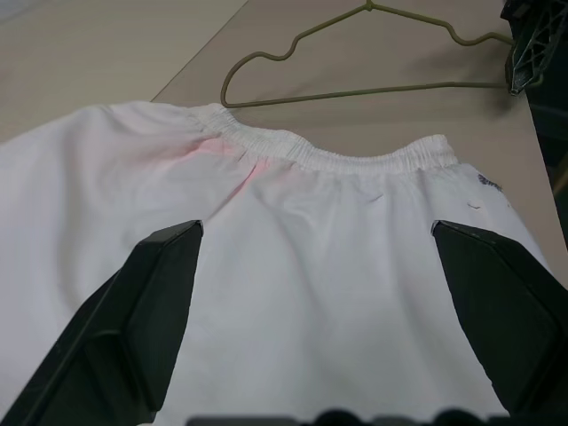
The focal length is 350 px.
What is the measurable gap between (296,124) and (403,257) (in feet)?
0.57

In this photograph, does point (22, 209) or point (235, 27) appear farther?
point (235, 27)

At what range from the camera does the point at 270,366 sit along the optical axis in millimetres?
192

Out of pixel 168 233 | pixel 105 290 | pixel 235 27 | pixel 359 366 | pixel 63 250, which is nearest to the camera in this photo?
pixel 105 290

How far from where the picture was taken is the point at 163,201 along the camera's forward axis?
0.28 m

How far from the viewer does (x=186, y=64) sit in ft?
1.45

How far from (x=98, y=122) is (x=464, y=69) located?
0.38m

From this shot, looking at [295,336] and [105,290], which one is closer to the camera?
[105,290]

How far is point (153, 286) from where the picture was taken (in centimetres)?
6.8

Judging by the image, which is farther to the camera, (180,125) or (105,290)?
(180,125)

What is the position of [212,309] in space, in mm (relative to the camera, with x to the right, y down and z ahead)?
(-44, 60, 216)

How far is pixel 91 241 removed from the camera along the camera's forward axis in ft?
0.83

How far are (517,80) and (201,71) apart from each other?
335 mm

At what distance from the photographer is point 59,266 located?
0.24m

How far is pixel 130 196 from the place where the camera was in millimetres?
279

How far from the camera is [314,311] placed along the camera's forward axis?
0.21m

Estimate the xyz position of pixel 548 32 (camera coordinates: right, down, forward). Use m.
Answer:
(0.219, -0.149, 0.286)

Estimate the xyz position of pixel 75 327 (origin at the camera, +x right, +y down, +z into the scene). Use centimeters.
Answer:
(-3.7, 2.0, 6.1)

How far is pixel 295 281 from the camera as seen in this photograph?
22.4cm

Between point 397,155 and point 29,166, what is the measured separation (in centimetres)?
29.8

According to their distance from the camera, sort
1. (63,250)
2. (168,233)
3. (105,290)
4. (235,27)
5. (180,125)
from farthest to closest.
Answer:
(235,27), (180,125), (63,250), (168,233), (105,290)

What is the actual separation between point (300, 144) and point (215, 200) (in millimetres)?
93
